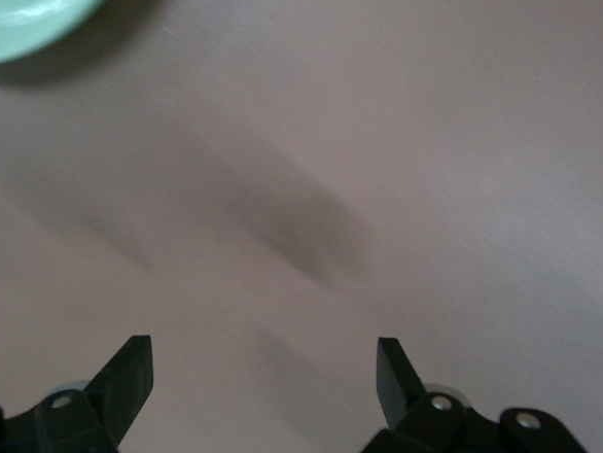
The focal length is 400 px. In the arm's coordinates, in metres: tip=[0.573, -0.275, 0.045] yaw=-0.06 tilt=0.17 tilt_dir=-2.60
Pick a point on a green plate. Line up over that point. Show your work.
Green plate: pixel (16, 4)
Where the gripper would land: (283, 309)
Error right in the image ≈ -0.127 m
Error up in the image ≈ 0.158 m
Image right, in the arm's axes = (cos(yaw), sin(yaw)) = (cos(-0.06), sin(-0.06)) = (0.998, -0.060)
Image up, in the arm's axes = (-sin(yaw), cos(yaw)) = (0.060, 0.998)
Move = error right × image right + error up × image up = -0.127 × (0.998, -0.060) + 0.158 × (0.060, 0.998) = (-0.117, 0.165) m
New position = tip + move = (0.573, -0.275) + (-0.117, 0.165) = (0.456, -0.110) m
Distance to move = √((-0.117)² + 0.165²) = 0.202 m
Lined up before the move (within 0.02 m)? 0.202 ≥ 0.02, so no
